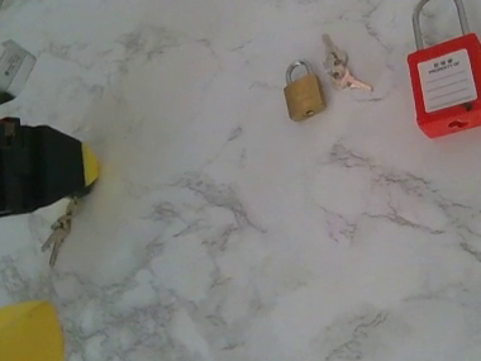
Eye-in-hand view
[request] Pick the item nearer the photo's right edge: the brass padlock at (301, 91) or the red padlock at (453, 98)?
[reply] the red padlock
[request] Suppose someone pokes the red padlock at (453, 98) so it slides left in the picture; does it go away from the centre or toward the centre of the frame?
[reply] toward the centre
